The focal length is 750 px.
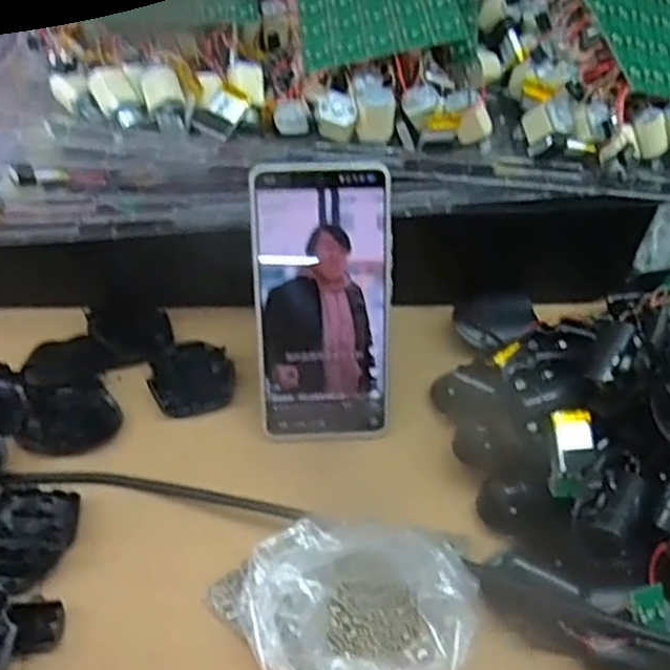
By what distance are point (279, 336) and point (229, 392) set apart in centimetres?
6.6

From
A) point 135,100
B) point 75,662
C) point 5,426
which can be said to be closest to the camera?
point 75,662

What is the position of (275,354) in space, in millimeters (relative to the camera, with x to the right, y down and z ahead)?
(-35, 12, 450)

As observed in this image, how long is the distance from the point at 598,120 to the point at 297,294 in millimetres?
194

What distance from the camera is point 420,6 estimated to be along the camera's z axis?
43.0 cm

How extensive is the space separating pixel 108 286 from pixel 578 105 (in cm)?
33.7

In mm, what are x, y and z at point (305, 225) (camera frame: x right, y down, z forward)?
(-17, -62, 428)

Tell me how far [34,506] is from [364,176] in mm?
265

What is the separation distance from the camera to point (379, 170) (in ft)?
1.38

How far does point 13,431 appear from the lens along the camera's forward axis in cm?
46.8

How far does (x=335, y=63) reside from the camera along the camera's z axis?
41.5 cm

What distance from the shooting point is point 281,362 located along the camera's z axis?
17.79 inches

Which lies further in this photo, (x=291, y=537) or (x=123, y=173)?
(x=123, y=173)

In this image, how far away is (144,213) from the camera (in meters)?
0.44

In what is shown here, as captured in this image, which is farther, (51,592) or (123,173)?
(123,173)

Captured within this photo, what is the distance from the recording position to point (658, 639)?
353mm

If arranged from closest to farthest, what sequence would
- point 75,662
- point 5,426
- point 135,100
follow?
1. point 75,662
2. point 135,100
3. point 5,426

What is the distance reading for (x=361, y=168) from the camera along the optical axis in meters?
0.42

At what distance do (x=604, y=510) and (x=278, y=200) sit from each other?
0.24 metres

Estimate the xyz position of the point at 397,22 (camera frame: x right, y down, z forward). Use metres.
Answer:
(0.035, -0.174, 0.423)

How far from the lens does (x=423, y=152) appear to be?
0.43m

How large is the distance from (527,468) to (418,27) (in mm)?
253

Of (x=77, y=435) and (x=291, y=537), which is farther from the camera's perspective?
(x=77, y=435)
